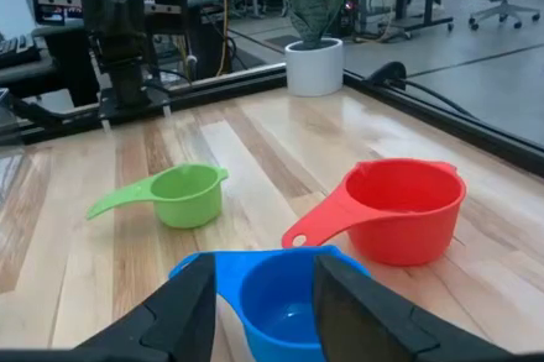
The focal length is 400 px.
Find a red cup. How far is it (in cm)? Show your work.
Location: (393, 202)
Edge pixels: (367, 256), (383, 159)
Size in pixels = sqrt((383 - 367)^2 + (256 - 159)^2) = 98 px
Actual size: about 7.8 cm
Distance from the camera = focal length * actual size / size in pixels = 400 * 7.8 / 98 = 31.8 cm
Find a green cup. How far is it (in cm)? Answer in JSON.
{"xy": [191, 182], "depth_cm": 39.3}
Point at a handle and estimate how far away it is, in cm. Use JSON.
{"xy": [136, 193], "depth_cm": 37.2}
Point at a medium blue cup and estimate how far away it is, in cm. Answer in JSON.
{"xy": [265, 277], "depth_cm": 25.1}
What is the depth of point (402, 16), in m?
4.214
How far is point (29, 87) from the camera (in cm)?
104.7
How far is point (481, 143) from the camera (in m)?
0.415
